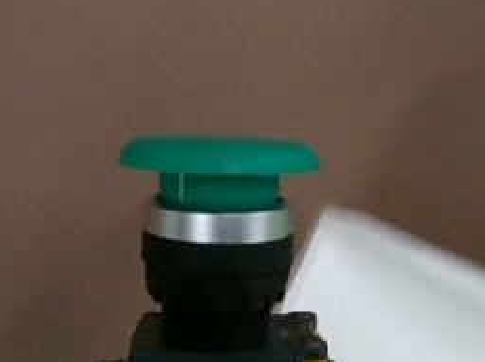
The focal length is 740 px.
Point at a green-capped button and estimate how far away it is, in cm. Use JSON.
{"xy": [209, 174], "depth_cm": 13.0}
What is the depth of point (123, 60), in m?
0.337
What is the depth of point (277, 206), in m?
0.135
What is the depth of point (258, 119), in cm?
34.6
